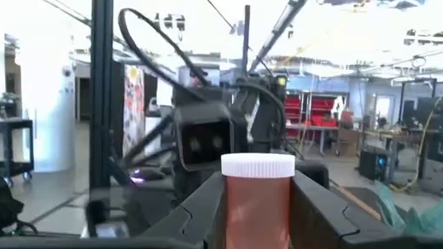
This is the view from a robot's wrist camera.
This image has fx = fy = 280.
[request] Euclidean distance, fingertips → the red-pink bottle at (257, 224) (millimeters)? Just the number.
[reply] 20
